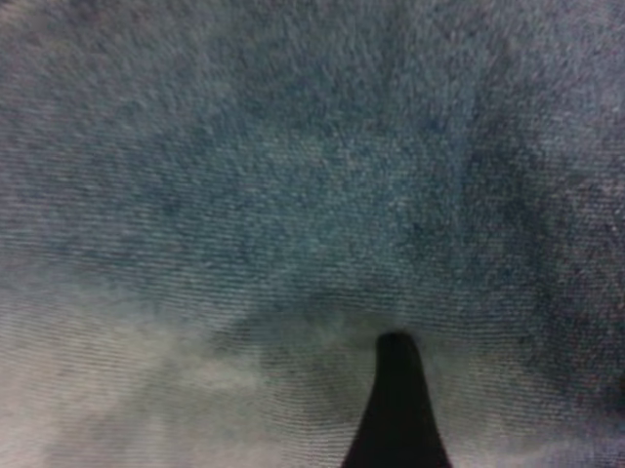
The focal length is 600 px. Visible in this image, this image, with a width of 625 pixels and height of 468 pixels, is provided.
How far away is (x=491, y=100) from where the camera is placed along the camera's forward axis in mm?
118

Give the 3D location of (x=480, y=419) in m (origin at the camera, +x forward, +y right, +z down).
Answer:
(0.127, 0.034, 0.038)

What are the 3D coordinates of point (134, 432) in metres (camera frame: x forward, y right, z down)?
(0.127, -0.039, 0.041)

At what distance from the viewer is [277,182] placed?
121mm

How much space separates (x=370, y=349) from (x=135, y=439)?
0.053 metres

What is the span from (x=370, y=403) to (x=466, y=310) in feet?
0.117

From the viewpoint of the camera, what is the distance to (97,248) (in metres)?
0.123

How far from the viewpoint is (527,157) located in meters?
0.117

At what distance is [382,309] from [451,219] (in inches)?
0.92

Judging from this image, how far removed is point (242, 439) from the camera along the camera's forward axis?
127mm

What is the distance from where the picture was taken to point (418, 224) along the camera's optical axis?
12.2 cm

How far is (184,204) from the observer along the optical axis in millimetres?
123

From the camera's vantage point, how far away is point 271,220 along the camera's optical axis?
123 mm

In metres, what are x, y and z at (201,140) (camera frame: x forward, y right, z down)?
(0.121, -0.024, -0.020)

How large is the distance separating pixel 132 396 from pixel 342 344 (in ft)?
0.149

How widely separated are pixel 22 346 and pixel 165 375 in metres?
0.029

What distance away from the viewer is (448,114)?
0.391 feet

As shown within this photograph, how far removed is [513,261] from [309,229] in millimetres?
42
